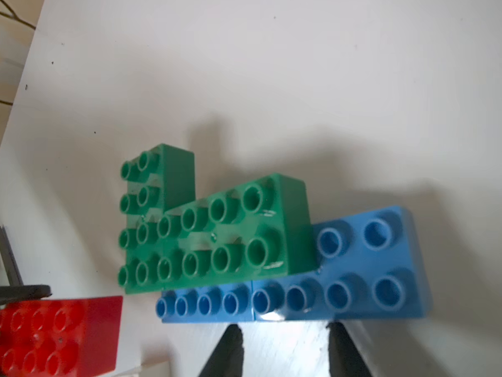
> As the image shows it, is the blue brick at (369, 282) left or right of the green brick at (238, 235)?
Right.
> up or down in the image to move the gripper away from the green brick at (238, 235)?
Down.
